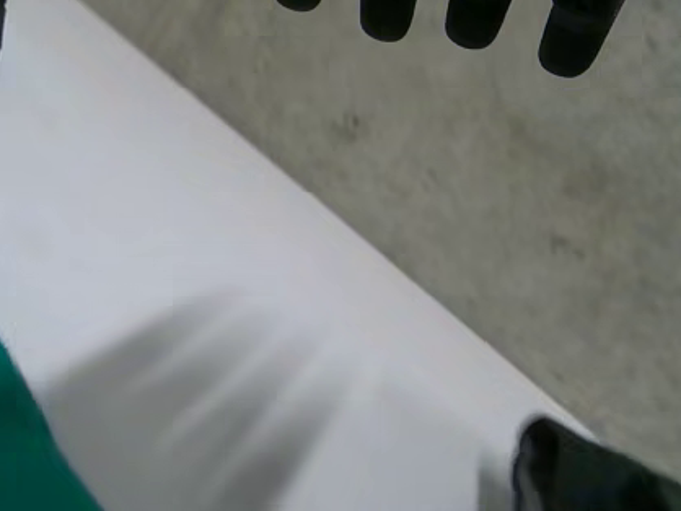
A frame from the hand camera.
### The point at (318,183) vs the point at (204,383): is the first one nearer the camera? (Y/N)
N

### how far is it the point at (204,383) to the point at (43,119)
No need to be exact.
~21 centimetres

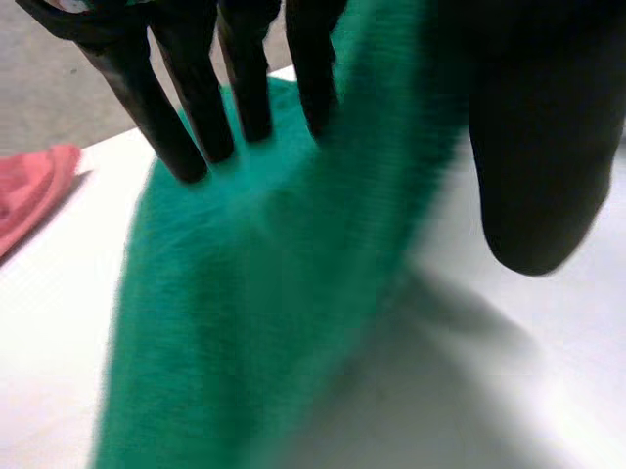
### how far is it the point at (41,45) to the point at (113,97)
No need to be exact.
~10 centimetres

